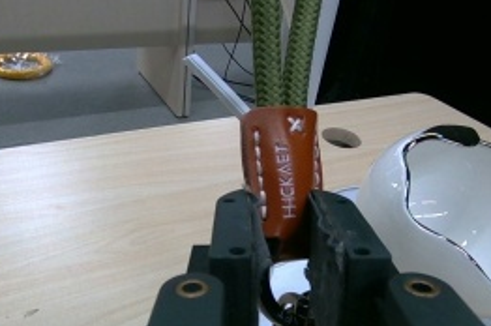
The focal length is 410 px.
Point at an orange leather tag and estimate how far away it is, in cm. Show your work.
Location: (280, 152)
Endpoints: (278, 108), (286, 260)
Size in the image = √((286 − 278)² + (260 − 108)²) = 152 px
Real size ≈ 4.1 cm
Distance from the camera = focal length × real size / size in the image = 410 × 4.1 / 152 = 11.1 cm
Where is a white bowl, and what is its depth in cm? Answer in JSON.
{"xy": [469, 223], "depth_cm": 32.6}
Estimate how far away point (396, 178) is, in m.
0.248
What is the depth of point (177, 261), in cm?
30.5
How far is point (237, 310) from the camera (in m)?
0.077
